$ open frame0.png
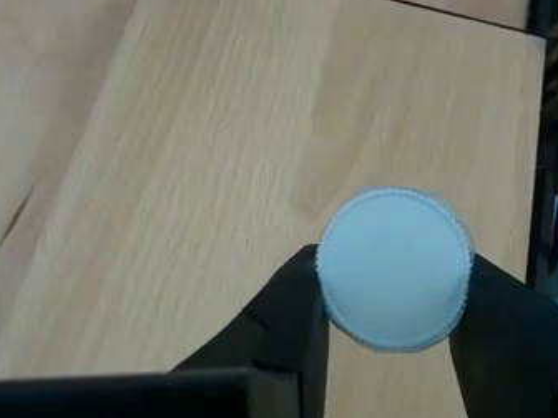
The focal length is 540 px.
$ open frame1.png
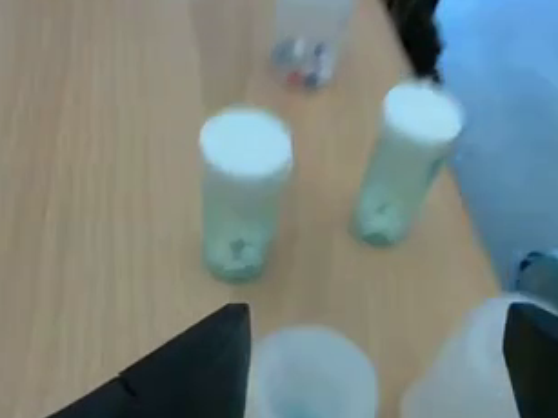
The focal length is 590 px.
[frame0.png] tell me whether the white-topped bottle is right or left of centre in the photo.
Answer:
Right
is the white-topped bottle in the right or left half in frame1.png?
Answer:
Right
